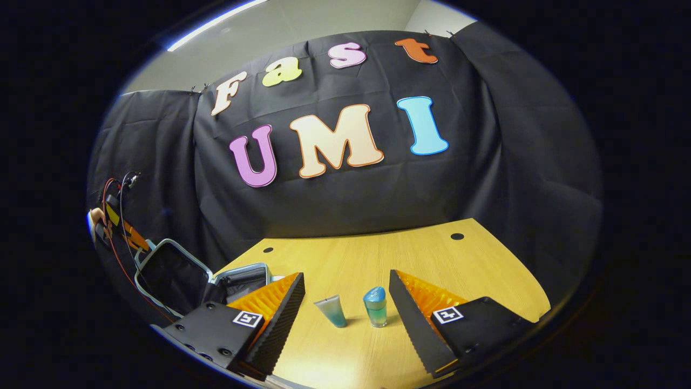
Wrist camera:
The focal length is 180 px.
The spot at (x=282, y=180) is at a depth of 748 mm.
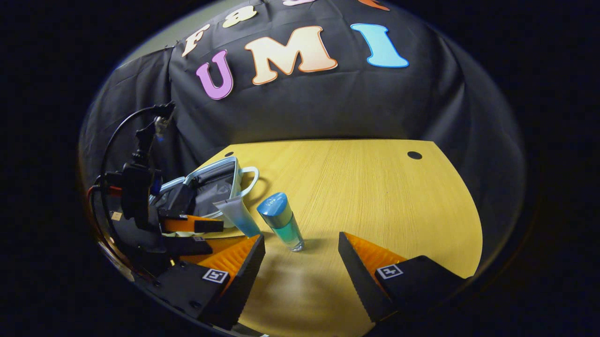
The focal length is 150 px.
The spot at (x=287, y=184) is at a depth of 435 mm.
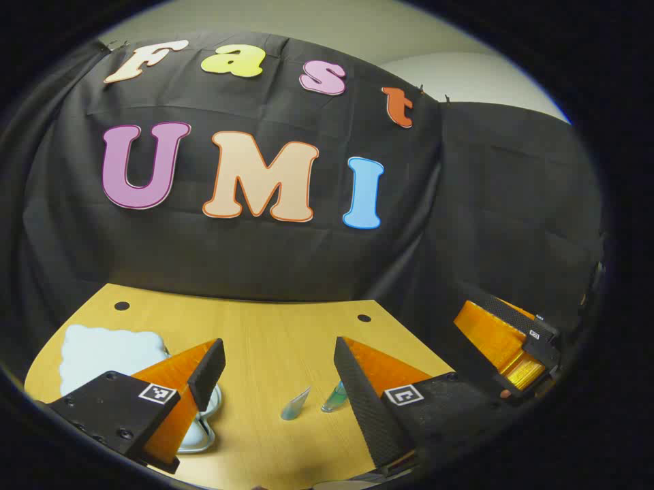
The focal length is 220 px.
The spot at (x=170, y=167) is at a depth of 541 mm.
